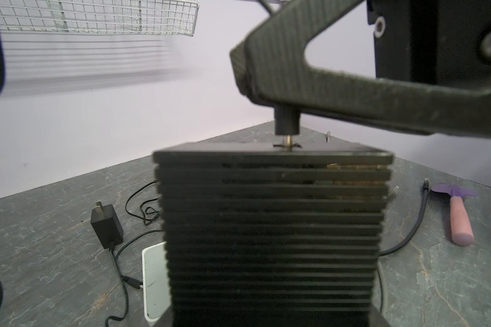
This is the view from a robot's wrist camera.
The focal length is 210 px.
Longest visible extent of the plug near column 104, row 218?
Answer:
66 millimeters
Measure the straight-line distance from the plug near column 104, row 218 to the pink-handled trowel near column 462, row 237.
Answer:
526 millimeters
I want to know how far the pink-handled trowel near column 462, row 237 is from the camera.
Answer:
324 millimeters
